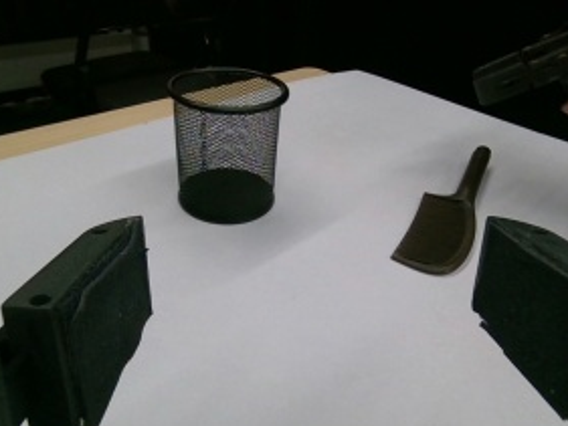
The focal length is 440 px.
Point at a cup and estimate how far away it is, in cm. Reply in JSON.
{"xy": [217, 180], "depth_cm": 33.3}
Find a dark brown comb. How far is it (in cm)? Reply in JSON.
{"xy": [435, 247], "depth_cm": 34.6}
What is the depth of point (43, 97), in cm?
193.3
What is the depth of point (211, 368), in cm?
25.0
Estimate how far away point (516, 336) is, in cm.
9.3
